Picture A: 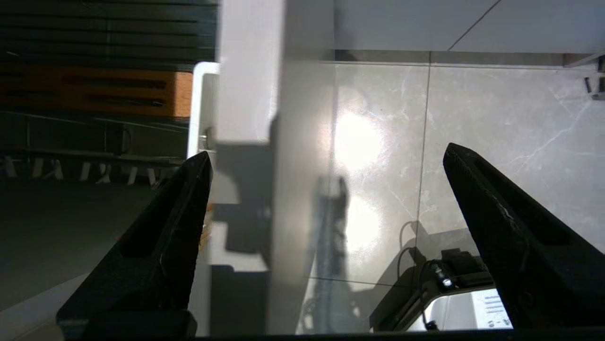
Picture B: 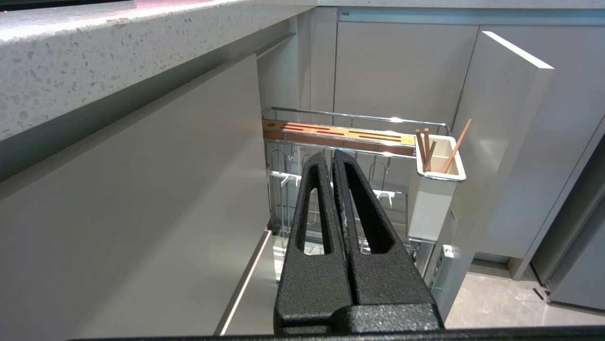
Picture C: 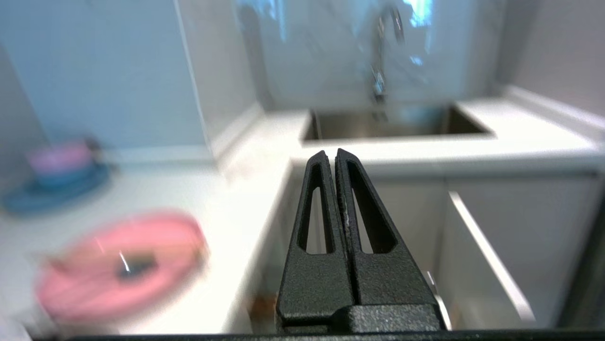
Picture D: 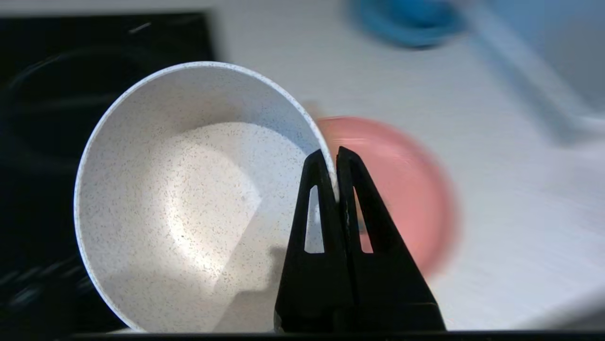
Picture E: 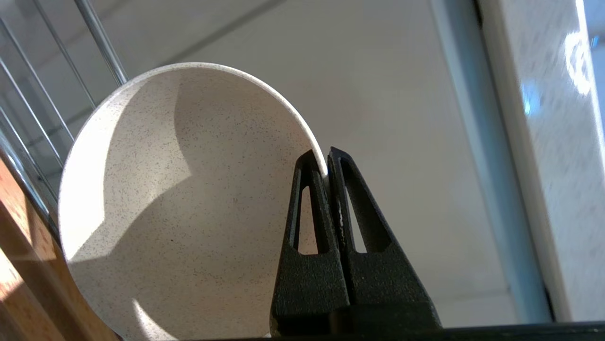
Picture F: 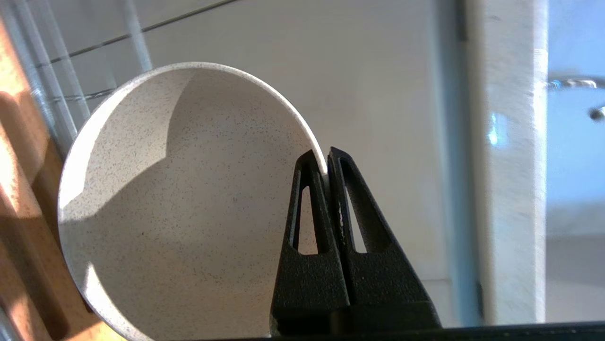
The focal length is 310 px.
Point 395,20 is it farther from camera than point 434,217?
no
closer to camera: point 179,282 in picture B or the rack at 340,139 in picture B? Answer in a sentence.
Point 179,282 in picture B and the rack at 340,139 in picture B differ in depth, and the closer of them is point 179,282 in picture B.
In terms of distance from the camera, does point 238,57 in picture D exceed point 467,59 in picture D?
no
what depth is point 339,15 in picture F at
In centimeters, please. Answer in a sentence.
Looking through the camera, point 339,15 in picture F is about 27.1 cm away.
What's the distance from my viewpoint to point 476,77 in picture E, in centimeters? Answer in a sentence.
The range from the camera to point 476,77 in picture E is 22.7 cm.
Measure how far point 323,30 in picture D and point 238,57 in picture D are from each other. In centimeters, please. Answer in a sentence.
In the real scene, point 323,30 in picture D and point 238,57 in picture D are separated by 16.4 cm, point to point.
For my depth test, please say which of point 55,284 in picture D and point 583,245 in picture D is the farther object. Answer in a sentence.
In terms of distance to the camera, between point 55,284 in picture D and point 583,245 in picture D the larger belongs to point 583,245 in picture D.
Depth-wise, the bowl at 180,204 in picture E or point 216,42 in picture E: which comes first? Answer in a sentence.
Looking at the bowl at 180,204 in picture E and point 216,42 in picture E, the camera sits closer to the bowl at 180,204 in picture E.
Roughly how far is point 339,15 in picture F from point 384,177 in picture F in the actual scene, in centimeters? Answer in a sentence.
Point 339,15 in picture F and point 384,177 in picture F are 15.9 cm apart.
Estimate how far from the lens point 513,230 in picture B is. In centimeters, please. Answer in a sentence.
Point 513,230 in picture B has a depth from the camera of 92.0 cm.
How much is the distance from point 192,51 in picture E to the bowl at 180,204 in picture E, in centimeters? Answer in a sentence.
The distance of point 192,51 in picture E from the bowl at 180,204 in picture E is about 17.5 cm.
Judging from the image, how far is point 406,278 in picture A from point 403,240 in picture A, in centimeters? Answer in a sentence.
The segment joining point 406,278 in picture A and point 403,240 in picture A has a length of 11.0 cm.
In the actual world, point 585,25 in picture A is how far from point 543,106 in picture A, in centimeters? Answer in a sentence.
Point 585,25 in picture A and point 543,106 in picture A sit about 25.7 cm from each other.
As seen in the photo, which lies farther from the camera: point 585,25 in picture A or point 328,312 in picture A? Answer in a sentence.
Seen from the camera, of point 585,25 in picture A and point 328,312 in picture A the further one is point 328,312 in picture A.
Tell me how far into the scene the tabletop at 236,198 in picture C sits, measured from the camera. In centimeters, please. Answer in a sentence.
The tabletop at 236,198 in picture C lies at roughly 58.2 cm from the camera.
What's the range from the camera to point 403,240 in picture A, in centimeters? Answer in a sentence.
The range from the camera to point 403,240 in picture A is 83.9 cm.
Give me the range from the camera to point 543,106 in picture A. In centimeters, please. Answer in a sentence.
Looking through the camera, point 543,106 in picture A is about 75.9 cm away.
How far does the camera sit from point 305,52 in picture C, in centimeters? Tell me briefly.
Point 305,52 in picture C sits 117.2 cm from the camera.
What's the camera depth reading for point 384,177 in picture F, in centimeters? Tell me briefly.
Point 384,177 in picture F sits 31.6 cm from the camera.
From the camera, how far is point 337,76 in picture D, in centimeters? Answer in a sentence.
As far as I can tell, point 337,76 in picture D is 45.3 cm from the camera.
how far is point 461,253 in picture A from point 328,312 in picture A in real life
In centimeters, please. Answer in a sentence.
The distance of point 328,312 in picture A from point 461,253 in picture A is about 40.5 cm.
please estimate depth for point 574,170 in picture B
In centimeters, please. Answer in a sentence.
In camera coordinates, point 574,170 in picture B has a depth of 77.4 cm.
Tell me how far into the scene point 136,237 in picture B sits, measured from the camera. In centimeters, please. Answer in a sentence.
Point 136,237 in picture B has a depth from the camera of 26.2 cm.
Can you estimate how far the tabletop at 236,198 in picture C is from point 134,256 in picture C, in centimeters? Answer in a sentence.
The distance separating point 134,256 in picture C and the tabletop at 236,198 in picture C is roughly 21.0 cm.
